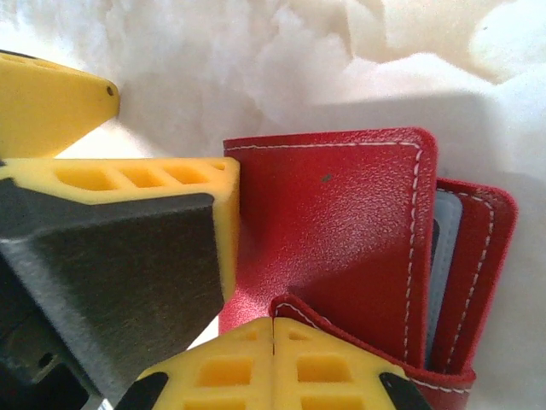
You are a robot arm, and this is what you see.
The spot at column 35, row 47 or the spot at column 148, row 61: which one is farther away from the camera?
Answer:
the spot at column 35, row 47
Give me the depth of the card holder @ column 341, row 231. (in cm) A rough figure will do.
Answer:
around 7 cm
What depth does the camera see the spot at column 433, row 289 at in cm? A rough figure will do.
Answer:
around 7 cm
